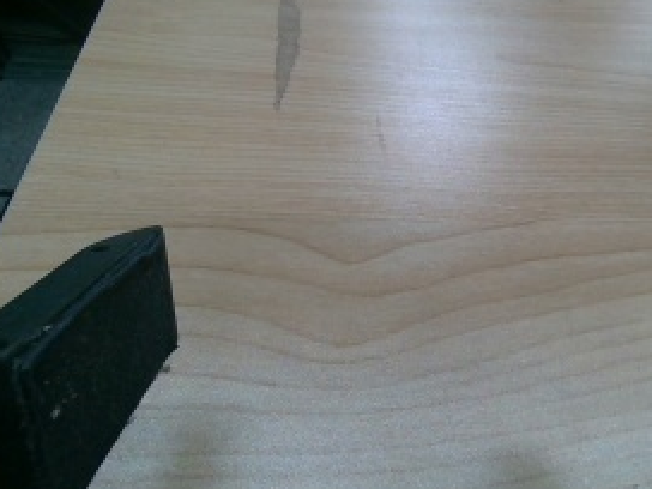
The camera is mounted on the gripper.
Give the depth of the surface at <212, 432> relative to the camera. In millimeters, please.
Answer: It's 111 mm away.
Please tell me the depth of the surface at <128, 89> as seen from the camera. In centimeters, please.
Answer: It's roughly 18.3 cm from the lens.
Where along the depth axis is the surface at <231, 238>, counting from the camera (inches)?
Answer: Looks like 5.7 in.
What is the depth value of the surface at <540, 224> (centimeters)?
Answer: 15.2 cm.
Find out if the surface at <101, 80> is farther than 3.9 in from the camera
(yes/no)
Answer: yes
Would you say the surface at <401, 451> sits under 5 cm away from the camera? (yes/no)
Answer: no
